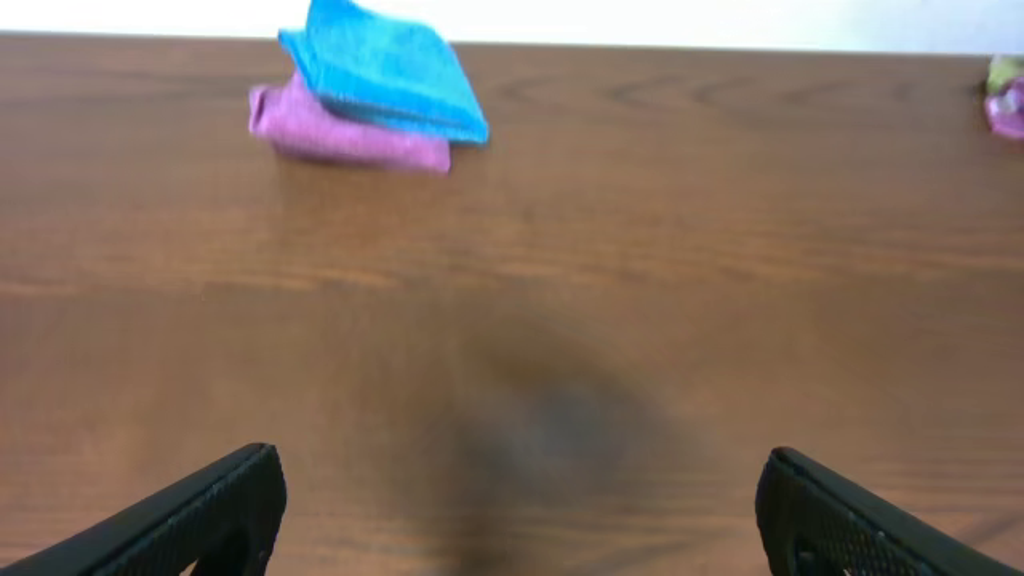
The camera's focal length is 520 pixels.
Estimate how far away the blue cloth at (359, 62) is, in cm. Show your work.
Physical span ≈ 16.3 cm
Edges: (278, 37), (474, 98)
Span in pixels = √((474 − 278)² + (98 − 37)²) = 205 px
Distance = focal length × physical span / span in pixels = 520 × 16.3 / 205 = 41.3 cm
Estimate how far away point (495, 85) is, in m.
0.543
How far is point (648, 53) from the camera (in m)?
0.602
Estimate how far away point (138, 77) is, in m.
0.512
